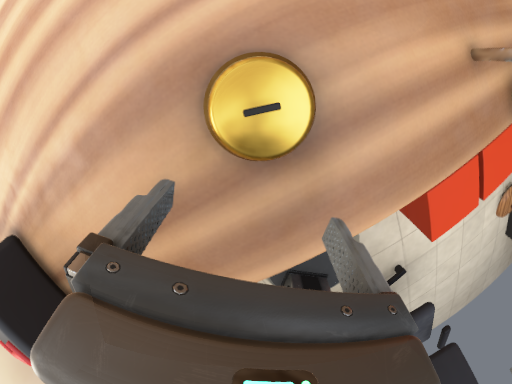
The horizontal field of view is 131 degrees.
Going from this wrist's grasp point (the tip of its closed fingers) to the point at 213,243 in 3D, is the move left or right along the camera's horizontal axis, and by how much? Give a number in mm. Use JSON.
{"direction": "left", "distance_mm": 38}

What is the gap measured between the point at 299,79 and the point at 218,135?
2.13 inches

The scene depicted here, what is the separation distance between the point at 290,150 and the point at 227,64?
0.074 metres

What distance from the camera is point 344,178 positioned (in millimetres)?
177

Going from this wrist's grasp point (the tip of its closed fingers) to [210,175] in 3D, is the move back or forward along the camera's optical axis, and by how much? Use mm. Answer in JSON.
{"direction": "forward", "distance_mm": 24}

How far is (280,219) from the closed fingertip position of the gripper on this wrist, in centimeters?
4.8

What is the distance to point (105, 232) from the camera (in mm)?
79

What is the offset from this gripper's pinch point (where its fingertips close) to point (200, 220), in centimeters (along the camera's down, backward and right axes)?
(1.1, -4.0, -4.7)

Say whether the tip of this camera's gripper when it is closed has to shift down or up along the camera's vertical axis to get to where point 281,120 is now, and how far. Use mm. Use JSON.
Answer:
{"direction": "up", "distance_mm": 53}

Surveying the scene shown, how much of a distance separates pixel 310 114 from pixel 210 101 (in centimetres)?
5.5

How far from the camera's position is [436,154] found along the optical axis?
0.167 meters

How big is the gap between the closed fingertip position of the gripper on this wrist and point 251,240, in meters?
0.058

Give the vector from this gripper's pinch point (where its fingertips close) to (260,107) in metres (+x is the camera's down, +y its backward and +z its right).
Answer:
(-0.057, 0.043, 0.004)

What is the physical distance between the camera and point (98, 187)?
179 millimetres

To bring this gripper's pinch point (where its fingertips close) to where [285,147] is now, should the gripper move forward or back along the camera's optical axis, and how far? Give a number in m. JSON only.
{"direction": "back", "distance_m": 0.029}

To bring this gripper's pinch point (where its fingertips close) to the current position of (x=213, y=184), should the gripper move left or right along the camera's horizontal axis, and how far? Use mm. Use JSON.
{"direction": "left", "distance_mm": 32}

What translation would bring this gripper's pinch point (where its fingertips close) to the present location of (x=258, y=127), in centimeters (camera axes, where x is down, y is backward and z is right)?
(-4.9, 3.4, 0.4)

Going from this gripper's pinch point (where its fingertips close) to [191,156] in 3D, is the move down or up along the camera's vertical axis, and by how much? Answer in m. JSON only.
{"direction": "up", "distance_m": 0.042}

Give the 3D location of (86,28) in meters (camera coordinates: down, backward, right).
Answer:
(-0.144, -0.117, -0.149)

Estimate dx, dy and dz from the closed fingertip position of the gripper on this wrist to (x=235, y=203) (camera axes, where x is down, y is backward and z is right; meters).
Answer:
(-0.004, -0.034, -0.015)
